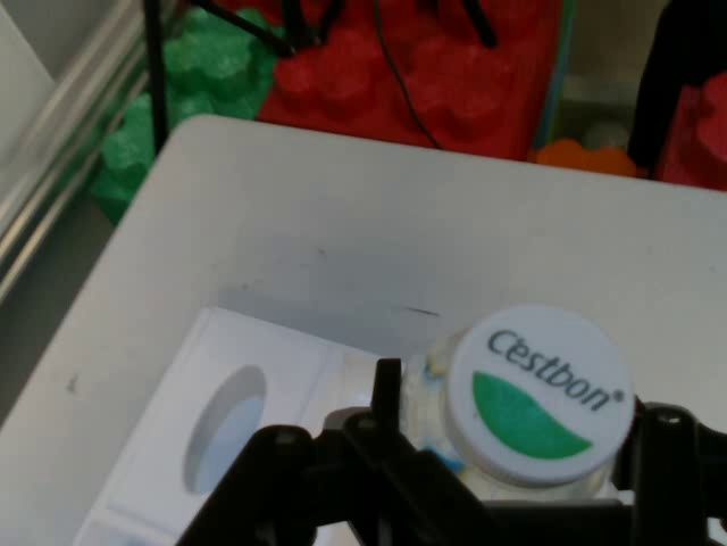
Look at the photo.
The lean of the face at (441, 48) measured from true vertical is 83°.
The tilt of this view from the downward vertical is 33°.
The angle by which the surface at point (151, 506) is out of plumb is 88°.
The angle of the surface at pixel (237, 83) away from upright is 6°.
